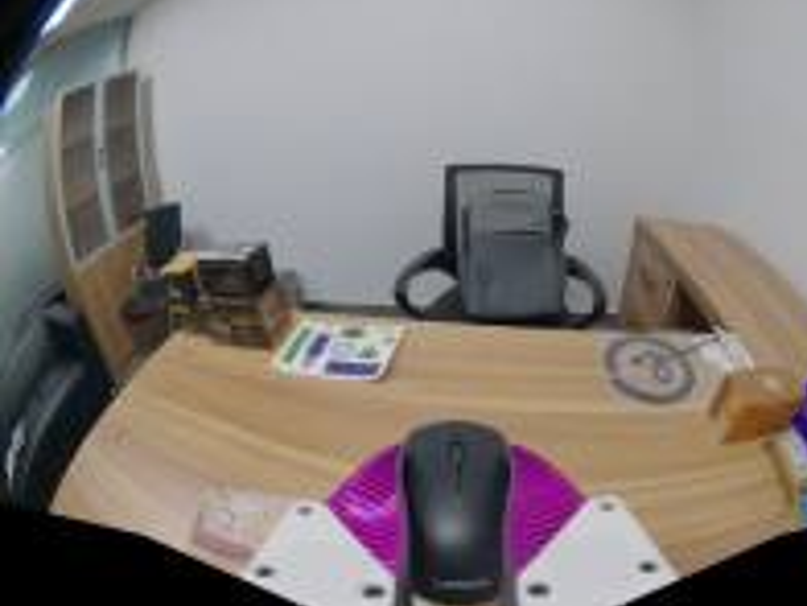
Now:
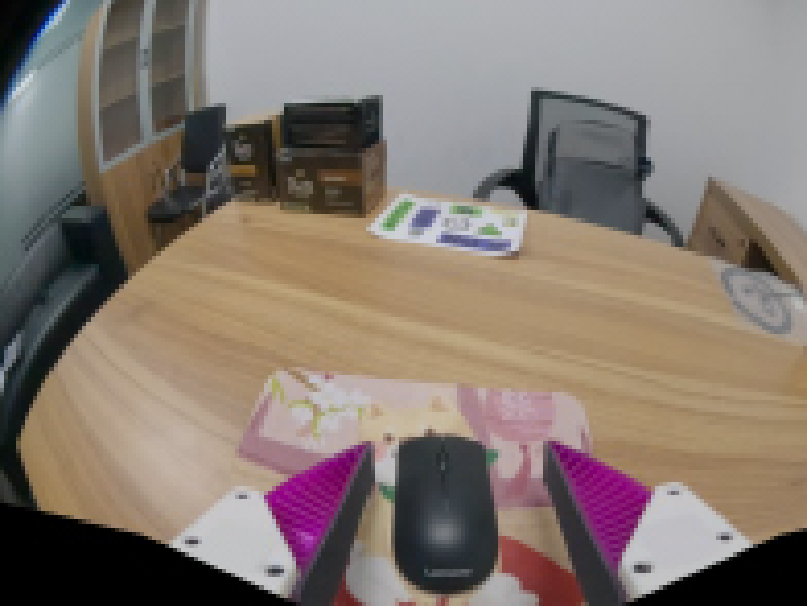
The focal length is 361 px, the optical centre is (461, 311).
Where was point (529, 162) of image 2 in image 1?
[450, 239]
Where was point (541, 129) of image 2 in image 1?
[457, 205]
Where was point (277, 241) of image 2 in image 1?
[208, 376]
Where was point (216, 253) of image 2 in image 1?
[167, 387]
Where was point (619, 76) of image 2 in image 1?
[537, 129]
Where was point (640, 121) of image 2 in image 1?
[554, 176]
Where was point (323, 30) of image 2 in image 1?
[257, 123]
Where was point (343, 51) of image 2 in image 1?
[277, 143]
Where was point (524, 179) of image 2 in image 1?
[448, 257]
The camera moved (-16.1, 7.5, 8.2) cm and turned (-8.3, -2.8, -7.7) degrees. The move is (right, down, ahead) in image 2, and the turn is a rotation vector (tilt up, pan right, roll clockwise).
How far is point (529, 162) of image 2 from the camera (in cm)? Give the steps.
Same point in image 1: (450, 239)
Lens distortion: too large to triangulate
Depth by eye ≈ 111.6 cm
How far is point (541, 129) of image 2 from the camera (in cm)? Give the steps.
Same point in image 1: (457, 205)
Lens distortion: too large to triangulate
Depth by eye ≈ 107.4 cm
